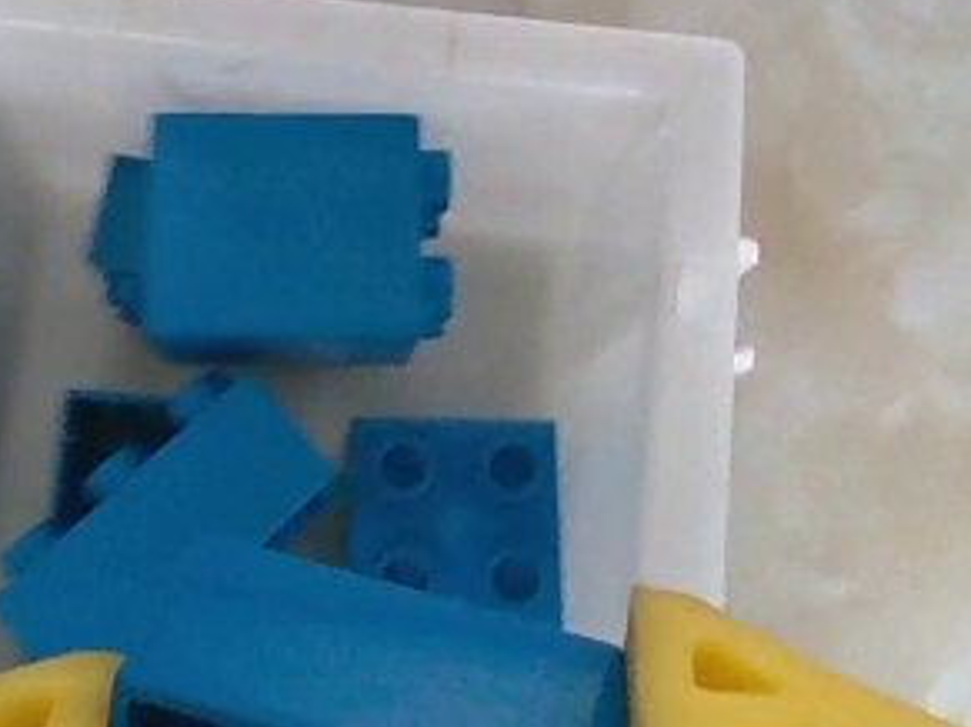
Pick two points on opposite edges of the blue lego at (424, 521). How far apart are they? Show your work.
Actual size ≈ 3.1 cm
Edges: (352, 521), (558, 521)
Size in the image = 558 - 352 = 206 px
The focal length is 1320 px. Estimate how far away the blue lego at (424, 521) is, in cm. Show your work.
Distance from the camera = focal length × actual size / size in the image = 1320 × 3.1 / 206 = 19.9 cm
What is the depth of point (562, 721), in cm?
7.8
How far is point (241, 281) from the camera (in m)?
0.180
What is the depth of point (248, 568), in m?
0.085
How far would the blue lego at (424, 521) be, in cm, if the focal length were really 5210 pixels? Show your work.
Distance from the camera = focal length × actual size / size in the image = 5210 × 3.1 / 206 = 78.4 cm
